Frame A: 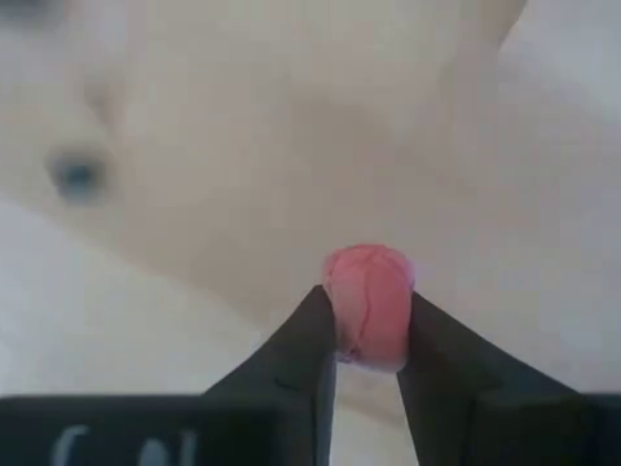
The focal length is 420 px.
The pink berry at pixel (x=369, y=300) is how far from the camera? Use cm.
8.9 cm
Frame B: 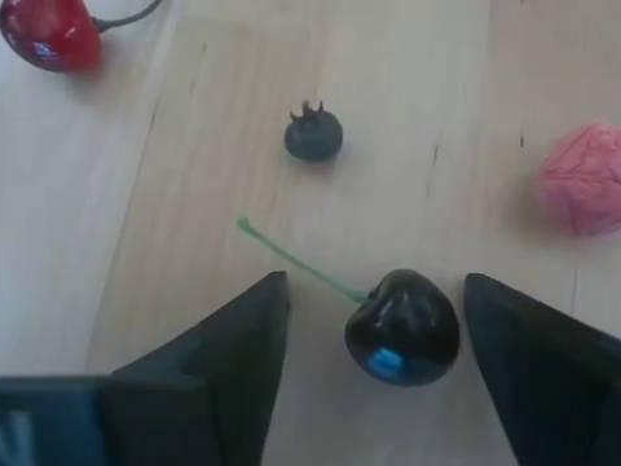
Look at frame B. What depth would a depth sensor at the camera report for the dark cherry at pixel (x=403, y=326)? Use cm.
8.6 cm
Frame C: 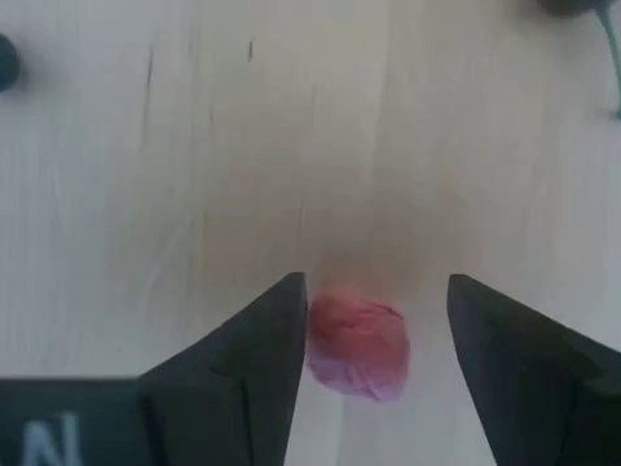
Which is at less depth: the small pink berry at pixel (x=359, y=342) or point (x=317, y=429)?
The small pink berry at pixel (x=359, y=342)
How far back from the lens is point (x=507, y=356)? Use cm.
7.8 cm
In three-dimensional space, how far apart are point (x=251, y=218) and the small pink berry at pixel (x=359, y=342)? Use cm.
4.2 cm
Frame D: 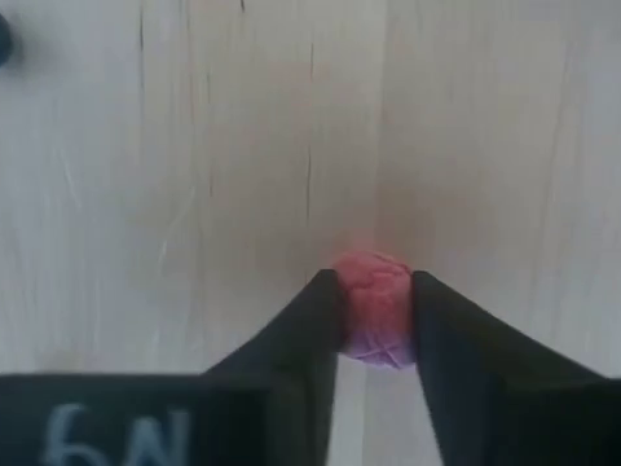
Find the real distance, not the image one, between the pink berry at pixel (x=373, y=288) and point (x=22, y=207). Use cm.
9.0 cm
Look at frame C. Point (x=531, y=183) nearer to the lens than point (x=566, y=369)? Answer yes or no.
No
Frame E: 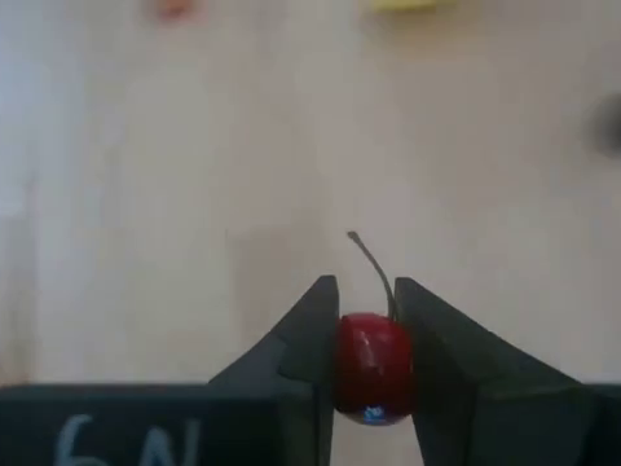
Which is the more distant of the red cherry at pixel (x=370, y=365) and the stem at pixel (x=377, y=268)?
The stem
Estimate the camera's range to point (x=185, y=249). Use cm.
19.6 cm
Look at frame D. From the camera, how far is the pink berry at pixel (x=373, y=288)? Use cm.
9.9 cm
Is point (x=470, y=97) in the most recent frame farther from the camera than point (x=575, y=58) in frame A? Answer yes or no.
Yes
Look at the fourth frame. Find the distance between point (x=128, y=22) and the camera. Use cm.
10.1 cm
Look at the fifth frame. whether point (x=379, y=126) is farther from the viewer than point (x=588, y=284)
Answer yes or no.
Yes
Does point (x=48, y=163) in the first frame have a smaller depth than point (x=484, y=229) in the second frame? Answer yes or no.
No
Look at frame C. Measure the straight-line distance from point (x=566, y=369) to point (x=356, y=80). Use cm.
8.0 cm
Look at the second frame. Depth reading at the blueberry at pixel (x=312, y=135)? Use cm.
10.6 cm
